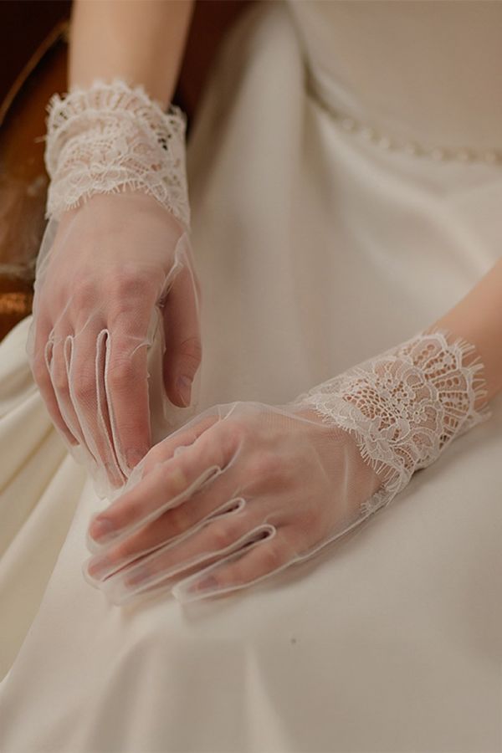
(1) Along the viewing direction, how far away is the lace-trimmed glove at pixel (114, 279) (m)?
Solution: It's roughly 0.690 m from the lens.
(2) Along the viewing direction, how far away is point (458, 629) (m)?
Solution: It's roughly 0.608 m from the lens.
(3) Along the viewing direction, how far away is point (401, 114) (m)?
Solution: It's roughly 0.832 m from the lens.
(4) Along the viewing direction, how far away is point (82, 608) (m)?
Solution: It's roughly 0.619 m from the lens.
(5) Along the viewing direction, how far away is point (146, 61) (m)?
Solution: It's roughly 0.805 m from the lens.
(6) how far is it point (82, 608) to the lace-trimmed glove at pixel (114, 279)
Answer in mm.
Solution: I'd say 170 mm.
